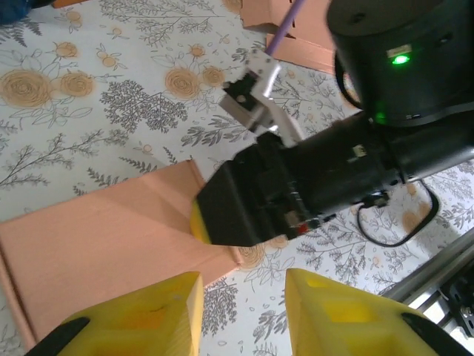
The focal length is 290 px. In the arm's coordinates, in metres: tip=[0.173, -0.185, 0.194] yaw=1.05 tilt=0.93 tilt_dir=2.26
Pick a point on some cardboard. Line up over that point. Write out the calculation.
Cardboard: pixel (76, 254)
Spot straight below the gripper: (156, 294)
Gap right in the image ~ -0.063 m
Gap up in the image ~ 0.026 m
Image right, in the arm's axes = (cos(yaw), sin(yaw)) = (cos(1.05), sin(1.05)) = (0.498, 0.867)
Image up, in the arm's axes = (-sin(yaw), cos(yaw)) = (-0.867, 0.498)
Move = gap right * image right + gap up * image up = -0.063 * (0.498, 0.867) + 0.026 * (-0.867, 0.498) = (-0.054, -0.042) m
Goal = tip + move = (0.173, -0.185) + (-0.054, -0.042) = (0.119, -0.227) m
Distance to move = sqrt((-0.054)**2 + (-0.042)**2) = 0.068 m
Lined up before the move (within 0.02 m)? 0.068 >= 0.02, so no
